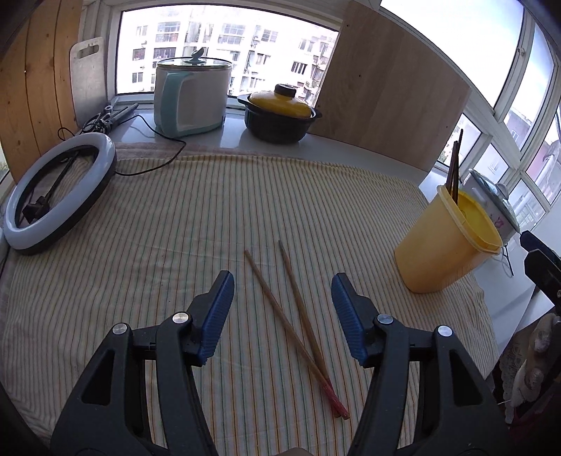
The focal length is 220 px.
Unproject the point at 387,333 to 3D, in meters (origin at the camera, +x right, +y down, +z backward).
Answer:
(0.039, 0.041, -0.065)

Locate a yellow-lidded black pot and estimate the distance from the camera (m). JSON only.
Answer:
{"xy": [280, 112], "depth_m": 0.407}

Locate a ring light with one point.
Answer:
(59, 196)

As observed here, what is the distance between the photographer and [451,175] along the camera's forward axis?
21.6 centimetres

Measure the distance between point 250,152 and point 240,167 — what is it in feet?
0.201

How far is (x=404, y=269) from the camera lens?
285 millimetres

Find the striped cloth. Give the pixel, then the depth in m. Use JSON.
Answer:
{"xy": [175, 228], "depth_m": 0.242}

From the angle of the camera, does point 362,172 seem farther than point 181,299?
Yes

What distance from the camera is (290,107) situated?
41.0cm

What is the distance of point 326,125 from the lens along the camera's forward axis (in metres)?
0.542

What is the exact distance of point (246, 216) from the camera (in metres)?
0.288

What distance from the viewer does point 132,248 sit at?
0.205 meters

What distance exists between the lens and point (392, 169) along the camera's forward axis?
57.2 cm

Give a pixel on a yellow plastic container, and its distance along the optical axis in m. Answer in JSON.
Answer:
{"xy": [445, 245], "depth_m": 0.212}

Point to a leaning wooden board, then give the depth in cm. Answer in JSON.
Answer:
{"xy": [389, 91], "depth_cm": 47.5}

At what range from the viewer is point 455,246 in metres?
0.197

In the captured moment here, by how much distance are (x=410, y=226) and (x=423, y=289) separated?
163mm

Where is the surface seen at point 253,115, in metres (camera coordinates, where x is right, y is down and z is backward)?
(-0.058, -0.223, -0.414)

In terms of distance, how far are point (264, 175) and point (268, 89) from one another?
359 millimetres

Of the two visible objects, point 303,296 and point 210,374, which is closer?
point 210,374

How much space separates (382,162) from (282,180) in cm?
37.9

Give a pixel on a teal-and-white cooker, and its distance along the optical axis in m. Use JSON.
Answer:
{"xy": [191, 98], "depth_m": 0.324}

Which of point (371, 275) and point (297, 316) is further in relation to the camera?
point (371, 275)
